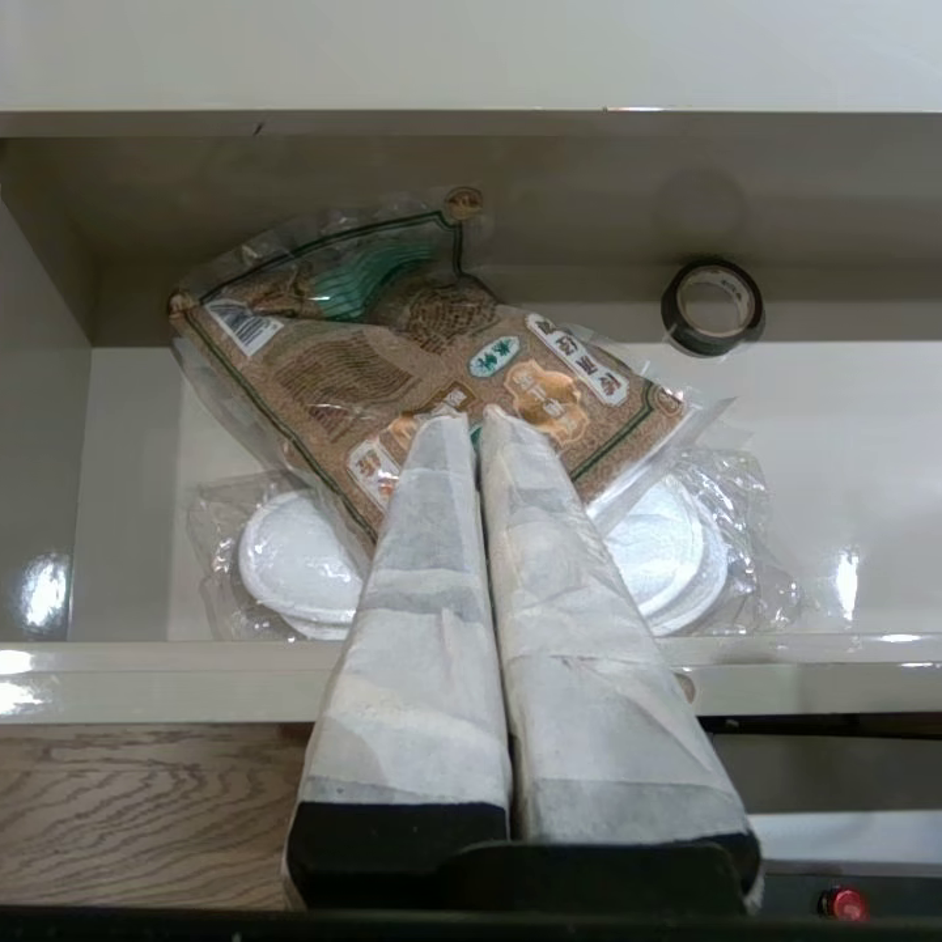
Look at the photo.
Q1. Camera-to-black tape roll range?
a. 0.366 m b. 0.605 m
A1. b.

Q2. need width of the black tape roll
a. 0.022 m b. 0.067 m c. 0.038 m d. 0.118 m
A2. b.

